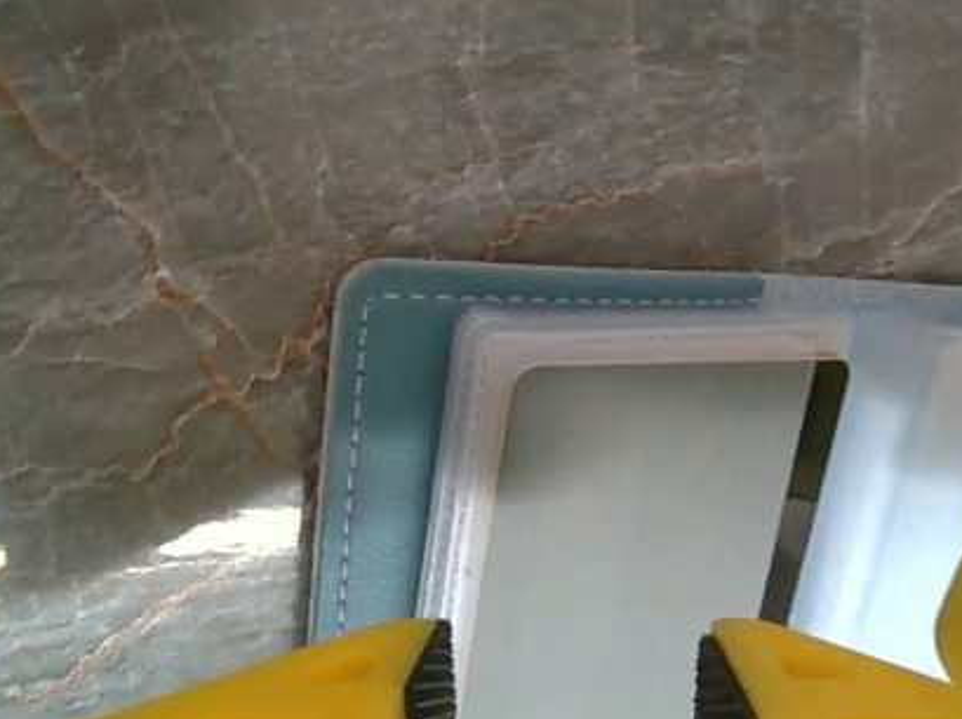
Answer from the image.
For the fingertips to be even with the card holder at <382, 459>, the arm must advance 20 mm.
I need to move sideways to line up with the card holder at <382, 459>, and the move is 22 mm left.
